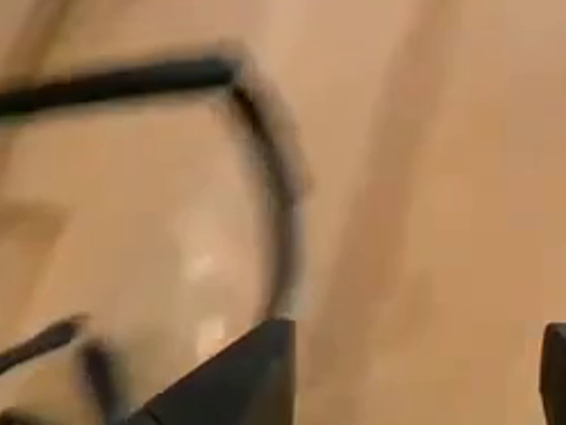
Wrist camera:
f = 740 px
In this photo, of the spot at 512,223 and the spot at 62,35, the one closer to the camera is the spot at 512,223.
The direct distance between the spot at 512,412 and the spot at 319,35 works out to 111 millimeters.
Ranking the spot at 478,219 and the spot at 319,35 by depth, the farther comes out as the spot at 319,35.
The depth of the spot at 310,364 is 164 millimeters.
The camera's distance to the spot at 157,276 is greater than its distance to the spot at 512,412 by 36 millimeters.
